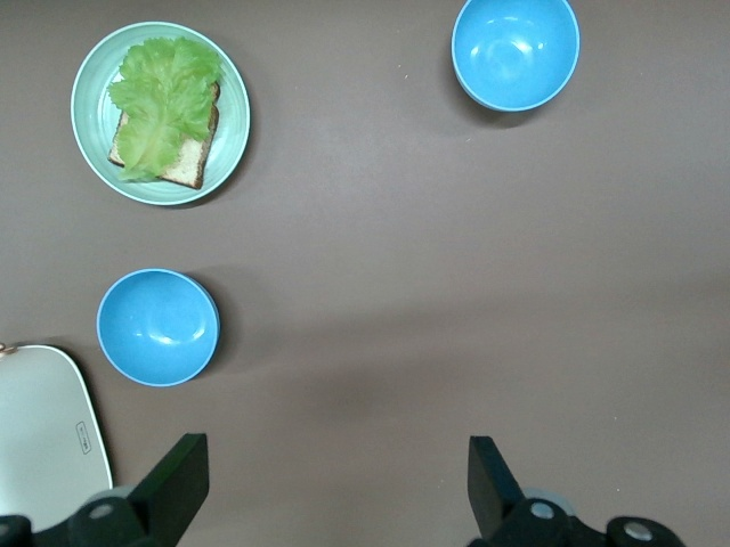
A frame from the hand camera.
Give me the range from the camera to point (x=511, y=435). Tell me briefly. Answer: Its depth is about 559mm.
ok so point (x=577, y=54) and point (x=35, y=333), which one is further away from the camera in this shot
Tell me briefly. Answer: It's point (x=35, y=333).
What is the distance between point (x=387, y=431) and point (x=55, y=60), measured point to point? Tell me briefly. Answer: Around 586mm.
